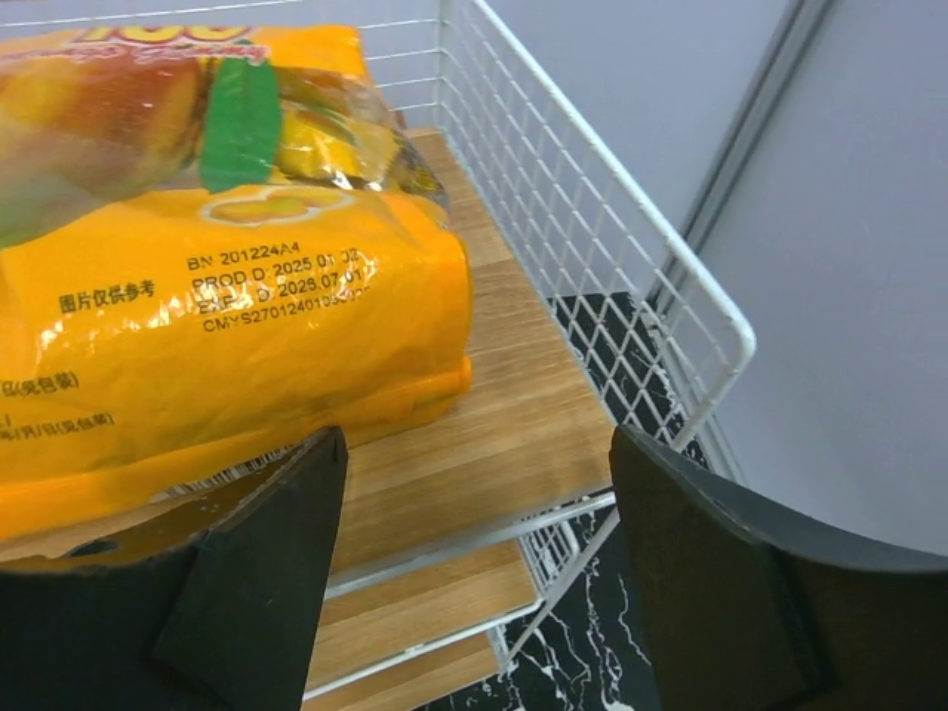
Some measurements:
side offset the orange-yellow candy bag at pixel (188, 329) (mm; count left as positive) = 55
